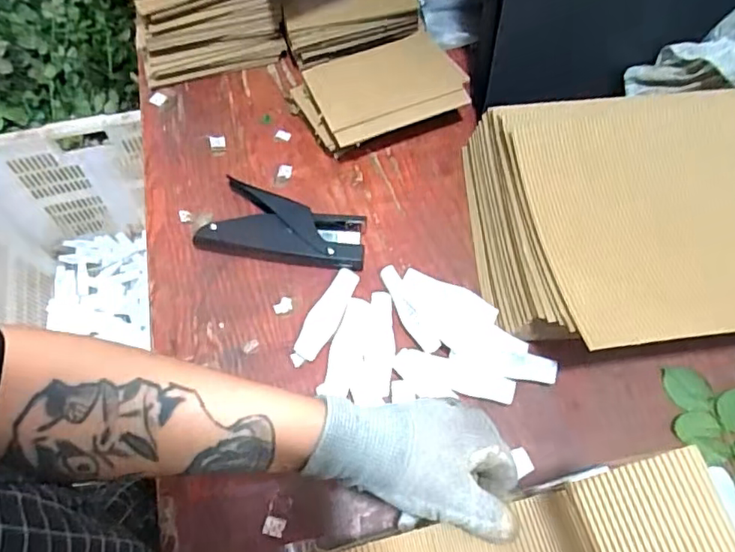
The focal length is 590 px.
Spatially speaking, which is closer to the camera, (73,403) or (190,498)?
(73,403)

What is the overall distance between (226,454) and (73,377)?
0.090 m

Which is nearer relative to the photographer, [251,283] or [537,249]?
[537,249]

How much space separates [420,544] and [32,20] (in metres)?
1.795

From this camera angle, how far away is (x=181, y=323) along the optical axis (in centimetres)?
51.8

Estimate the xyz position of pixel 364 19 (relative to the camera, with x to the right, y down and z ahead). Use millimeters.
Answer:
(-4, -268, 611)

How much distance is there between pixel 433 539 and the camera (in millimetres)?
344

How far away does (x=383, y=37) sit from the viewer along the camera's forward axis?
24.72 inches

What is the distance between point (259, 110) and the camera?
2.040 feet

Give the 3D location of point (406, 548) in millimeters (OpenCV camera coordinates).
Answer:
(23, 158, 340)

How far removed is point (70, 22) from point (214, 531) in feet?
5.220

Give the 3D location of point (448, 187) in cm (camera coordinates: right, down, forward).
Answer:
(8.1, -8.9, 58.8)

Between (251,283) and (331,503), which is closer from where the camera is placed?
(331,503)

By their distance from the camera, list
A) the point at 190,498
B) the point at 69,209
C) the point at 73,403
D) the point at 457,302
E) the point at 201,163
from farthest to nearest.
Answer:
the point at 69,209
the point at 201,163
the point at 457,302
the point at 190,498
the point at 73,403

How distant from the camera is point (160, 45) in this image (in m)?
0.605

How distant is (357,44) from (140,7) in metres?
0.218

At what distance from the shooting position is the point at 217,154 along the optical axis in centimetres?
59.6

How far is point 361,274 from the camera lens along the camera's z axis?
21.34 inches

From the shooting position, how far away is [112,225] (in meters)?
1.442

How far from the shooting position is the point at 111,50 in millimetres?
1603

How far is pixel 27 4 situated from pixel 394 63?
1.565 meters

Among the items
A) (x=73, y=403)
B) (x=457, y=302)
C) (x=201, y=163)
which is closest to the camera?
(x=73, y=403)

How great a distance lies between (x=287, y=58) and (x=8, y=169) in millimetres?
858
